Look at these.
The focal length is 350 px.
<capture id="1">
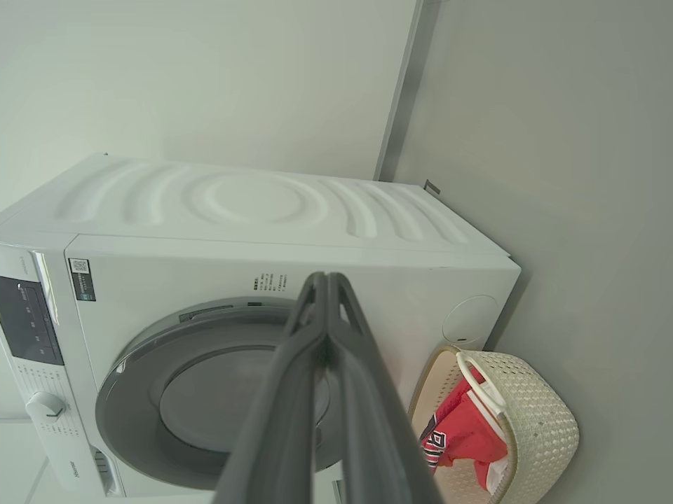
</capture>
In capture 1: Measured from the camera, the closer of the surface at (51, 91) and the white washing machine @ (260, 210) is the white washing machine @ (260, 210).
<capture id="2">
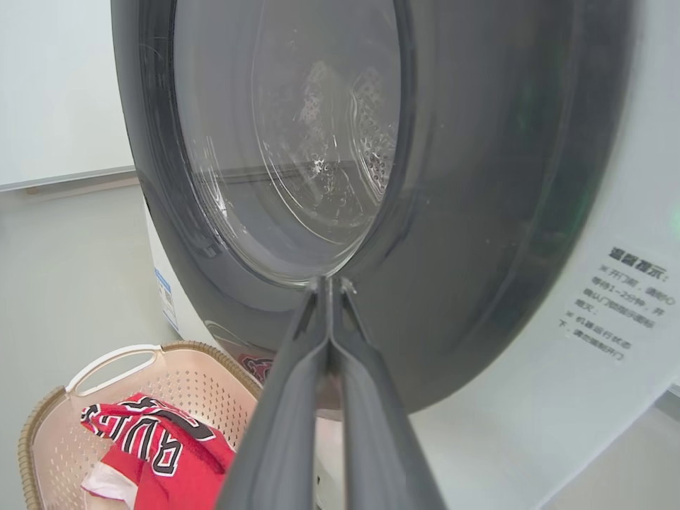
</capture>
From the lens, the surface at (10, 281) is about 615 millimetres away.
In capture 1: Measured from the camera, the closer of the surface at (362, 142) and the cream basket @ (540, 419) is the cream basket @ (540, 419).
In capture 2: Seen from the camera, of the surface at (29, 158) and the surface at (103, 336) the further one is the surface at (29, 158).
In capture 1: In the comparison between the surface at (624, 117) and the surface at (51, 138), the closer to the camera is the surface at (624, 117).
